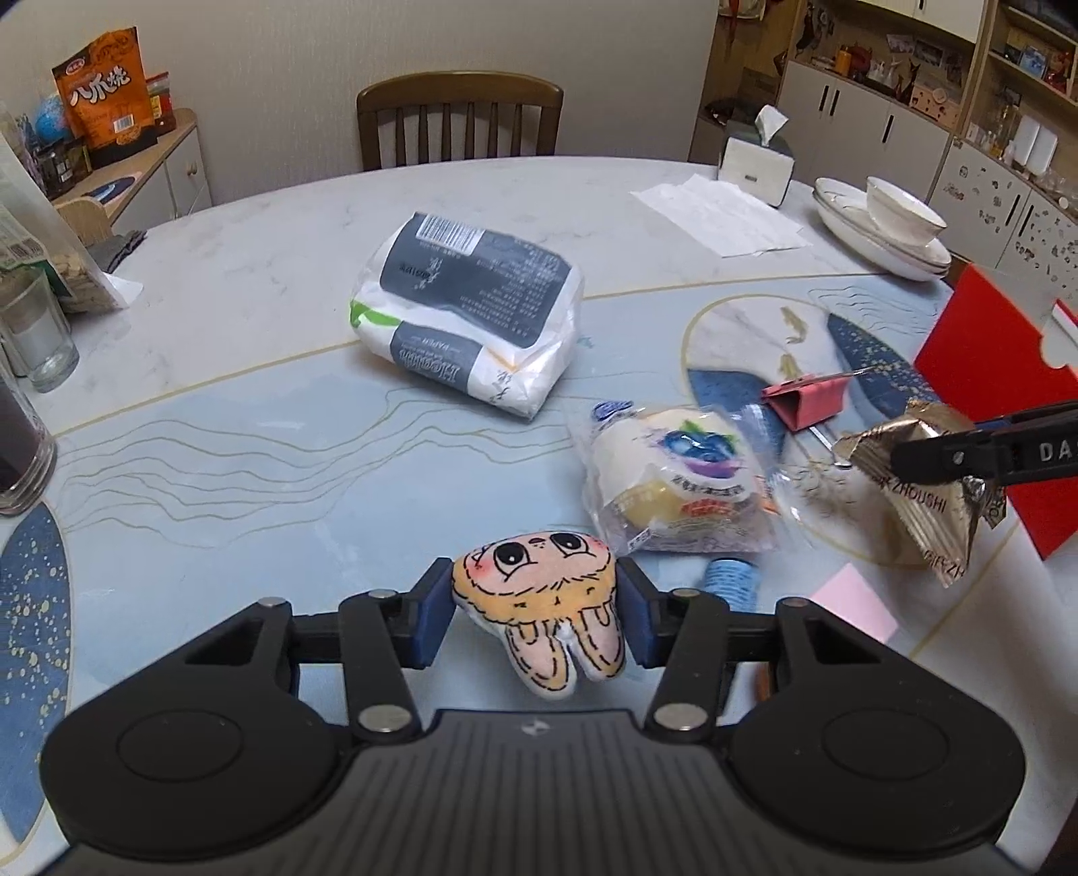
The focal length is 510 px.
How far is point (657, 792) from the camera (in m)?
0.046
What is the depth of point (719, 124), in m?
2.426
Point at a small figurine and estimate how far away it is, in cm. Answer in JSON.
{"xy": [540, 591], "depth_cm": 13.5}
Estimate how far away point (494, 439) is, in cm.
24.6
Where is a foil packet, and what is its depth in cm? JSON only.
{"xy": [941, 518], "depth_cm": 16.3}
